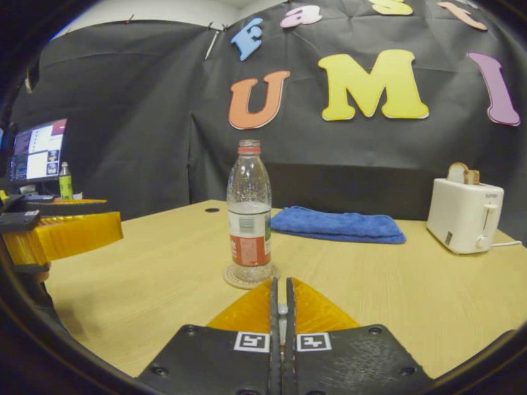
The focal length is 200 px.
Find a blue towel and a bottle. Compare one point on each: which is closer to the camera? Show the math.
Blue towel: pixel (350, 227), depth ≈ 44.6 cm
Bottle: pixel (248, 183), depth ≈ 24.7 cm
Depths: 24.7 < 44.6
Closer to the camera: bottle
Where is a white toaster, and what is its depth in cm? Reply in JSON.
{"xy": [450, 228], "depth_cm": 30.1}
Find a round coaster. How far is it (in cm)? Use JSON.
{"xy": [228, 274], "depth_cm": 27.8}
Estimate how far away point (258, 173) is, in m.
0.253
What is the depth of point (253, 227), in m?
0.254
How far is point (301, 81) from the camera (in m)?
0.650
